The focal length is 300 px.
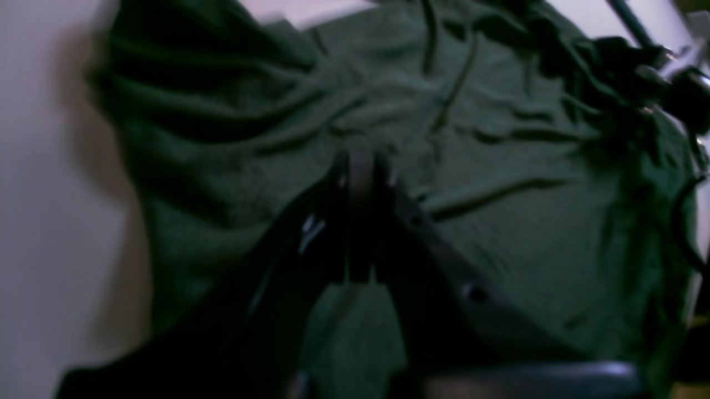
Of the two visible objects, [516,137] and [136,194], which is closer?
[136,194]

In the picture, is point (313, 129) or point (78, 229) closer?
point (78, 229)

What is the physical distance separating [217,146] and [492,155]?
20.3 centimetres

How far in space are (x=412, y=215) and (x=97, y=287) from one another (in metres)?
0.143

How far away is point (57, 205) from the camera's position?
136 millimetres

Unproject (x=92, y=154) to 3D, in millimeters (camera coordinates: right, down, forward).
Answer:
(-132, -24, 146)

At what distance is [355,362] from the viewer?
0.162 meters

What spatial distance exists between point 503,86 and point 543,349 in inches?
11.16

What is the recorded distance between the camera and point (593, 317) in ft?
0.781

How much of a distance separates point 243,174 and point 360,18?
0.151 meters

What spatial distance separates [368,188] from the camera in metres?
0.104

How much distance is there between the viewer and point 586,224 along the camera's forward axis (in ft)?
0.880

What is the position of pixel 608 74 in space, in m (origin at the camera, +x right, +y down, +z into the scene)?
(0.290, -0.151, 0.349)

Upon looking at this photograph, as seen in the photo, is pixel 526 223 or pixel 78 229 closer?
pixel 78 229

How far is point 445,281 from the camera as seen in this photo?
0.065 metres

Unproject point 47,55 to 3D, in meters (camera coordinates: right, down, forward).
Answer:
(-0.163, -0.077, 0.153)

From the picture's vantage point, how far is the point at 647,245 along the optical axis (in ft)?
0.964

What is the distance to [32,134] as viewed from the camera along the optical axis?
0.460 feet

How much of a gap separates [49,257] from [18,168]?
0.148 feet

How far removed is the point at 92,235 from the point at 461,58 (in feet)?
0.936

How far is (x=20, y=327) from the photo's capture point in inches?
4.70
